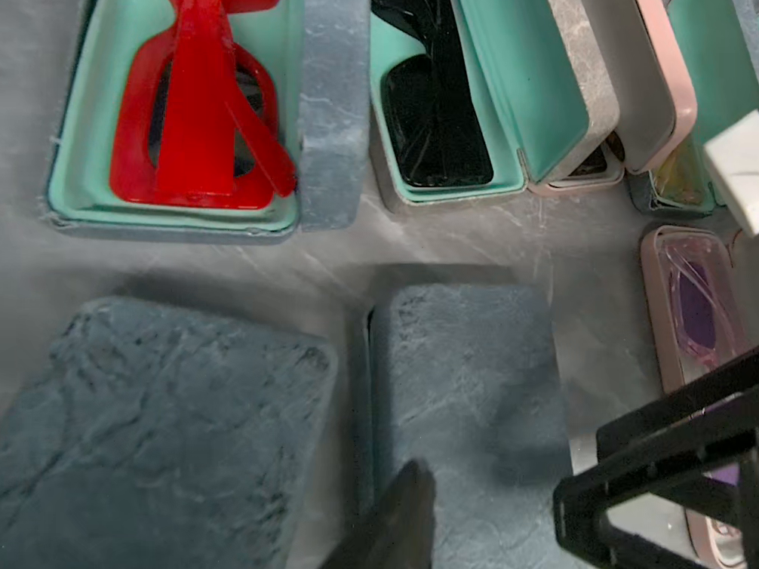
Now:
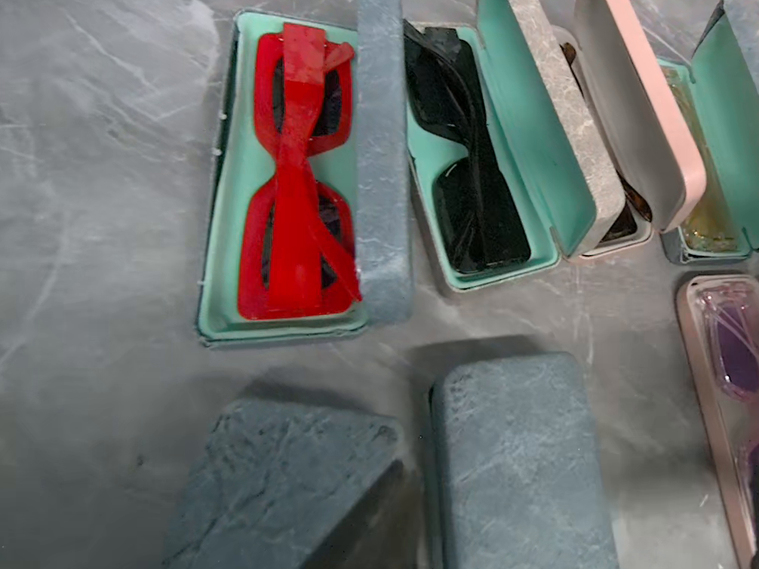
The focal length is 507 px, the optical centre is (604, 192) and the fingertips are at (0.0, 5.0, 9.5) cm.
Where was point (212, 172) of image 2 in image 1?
[82, 0]
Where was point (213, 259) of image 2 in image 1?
[77, 115]
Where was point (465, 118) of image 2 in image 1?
[427, 6]
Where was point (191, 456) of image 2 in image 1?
[24, 369]
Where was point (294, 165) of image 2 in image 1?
[204, 14]
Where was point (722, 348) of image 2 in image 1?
[683, 303]
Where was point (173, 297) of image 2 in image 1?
[9, 159]
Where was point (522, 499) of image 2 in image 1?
[478, 445]
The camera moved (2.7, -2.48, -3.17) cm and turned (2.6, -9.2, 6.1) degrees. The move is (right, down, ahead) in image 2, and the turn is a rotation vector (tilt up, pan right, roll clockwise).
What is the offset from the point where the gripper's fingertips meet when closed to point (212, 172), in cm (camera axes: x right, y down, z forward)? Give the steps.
Same point in image 1: (82, 0)
Lens distortion: small, but non-square pixels can throw off triangulation
Estimated depth ≈ 22.4 cm
Right of the camera = (x - centre x) · depth / focal length = (212 - 604) · 22.4 / 507 = -17.3 cm
Down from the camera = (y - centre y) · depth / focal length = (172 - 192) · 22.4 / 507 = -0.9 cm
Offset = (right, down, depth) - fingertips = (-17.3, -0.9, 22.4) - (0.0, 5.0, 9.5) = (-17.3, -5.9, 12.9) cm
Between the fingers? no
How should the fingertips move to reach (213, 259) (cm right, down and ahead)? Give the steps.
Same point in image 1: (77, 115)
Lens distortion: small, but non-square pixels can throw off triangulation
Estimated depth ≈ 20.8 cm
Right of the camera ≈ -16.0 cm
Down from the camera ≈ 2.6 cm
Offset = (right, down, depth) - fingertips = (-16.0, 2.6, 20.8) - (0.0, 5.0, 9.5) = (-16.0, -2.4, 11.3) cm
Between the fingers? no
